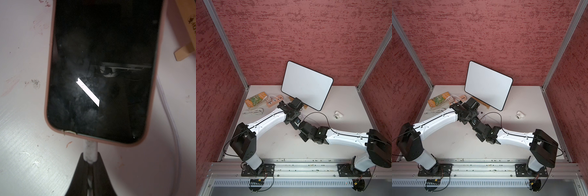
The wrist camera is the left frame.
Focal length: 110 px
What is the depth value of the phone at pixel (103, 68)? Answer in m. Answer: 0.078 m
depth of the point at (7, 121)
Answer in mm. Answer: 156 mm
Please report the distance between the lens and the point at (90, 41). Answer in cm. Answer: 7.8 cm
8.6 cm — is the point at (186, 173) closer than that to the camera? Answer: no
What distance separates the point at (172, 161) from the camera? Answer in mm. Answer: 204 mm
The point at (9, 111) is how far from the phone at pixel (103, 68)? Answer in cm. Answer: 16.7 cm
